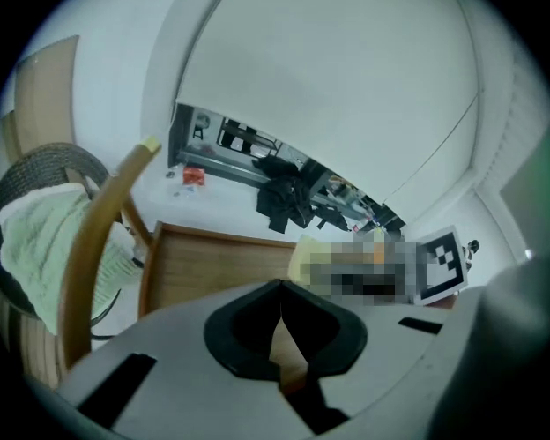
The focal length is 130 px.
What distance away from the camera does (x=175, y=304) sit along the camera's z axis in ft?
0.501

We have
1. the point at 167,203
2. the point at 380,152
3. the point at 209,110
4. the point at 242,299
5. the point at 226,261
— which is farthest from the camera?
the point at 380,152

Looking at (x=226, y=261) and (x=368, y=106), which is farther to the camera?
(x=368, y=106)

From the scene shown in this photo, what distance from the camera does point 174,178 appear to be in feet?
1.923

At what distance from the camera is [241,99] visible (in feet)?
1.326

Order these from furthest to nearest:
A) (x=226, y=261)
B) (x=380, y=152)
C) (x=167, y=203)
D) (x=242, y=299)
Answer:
(x=380, y=152)
(x=167, y=203)
(x=226, y=261)
(x=242, y=299)

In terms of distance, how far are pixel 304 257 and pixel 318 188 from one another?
2.680ft

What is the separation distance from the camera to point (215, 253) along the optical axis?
0.742 ft

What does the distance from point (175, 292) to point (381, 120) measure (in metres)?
1.039

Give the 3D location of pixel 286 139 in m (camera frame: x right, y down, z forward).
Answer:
(0.051, -0.381, 0.571)

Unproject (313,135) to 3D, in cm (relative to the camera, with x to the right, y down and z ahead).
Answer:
(18.5, -41.3, 56.6)

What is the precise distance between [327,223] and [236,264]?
986 millimetres

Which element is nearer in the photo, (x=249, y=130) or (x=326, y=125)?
(x=326, y=125)

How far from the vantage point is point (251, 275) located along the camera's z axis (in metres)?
0.239

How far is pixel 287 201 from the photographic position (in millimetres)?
791

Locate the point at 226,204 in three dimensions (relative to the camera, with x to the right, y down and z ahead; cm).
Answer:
(-25.3, -8.3, 67.7)

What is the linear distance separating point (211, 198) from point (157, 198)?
0.261 metres

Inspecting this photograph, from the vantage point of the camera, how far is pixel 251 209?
744 mm

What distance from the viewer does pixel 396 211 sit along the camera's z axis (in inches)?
53.40

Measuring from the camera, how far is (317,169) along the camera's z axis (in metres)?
0.872

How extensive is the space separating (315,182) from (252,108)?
23.94 inches

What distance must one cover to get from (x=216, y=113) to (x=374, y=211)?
8.157 ft

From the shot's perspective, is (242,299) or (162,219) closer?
(242,299)
